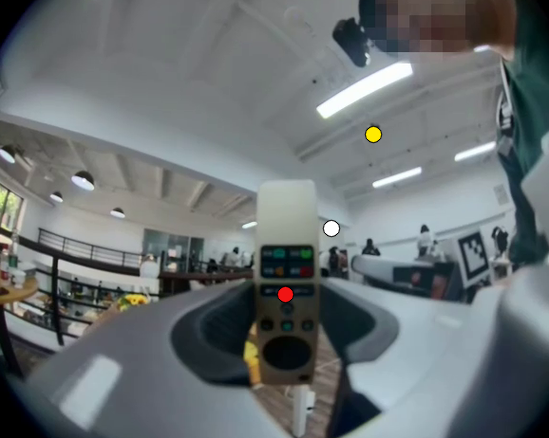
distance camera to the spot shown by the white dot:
5.20 metres
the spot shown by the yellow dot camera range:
2.35 metres
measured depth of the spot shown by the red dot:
0.10 metres
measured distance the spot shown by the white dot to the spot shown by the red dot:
5.54 metres
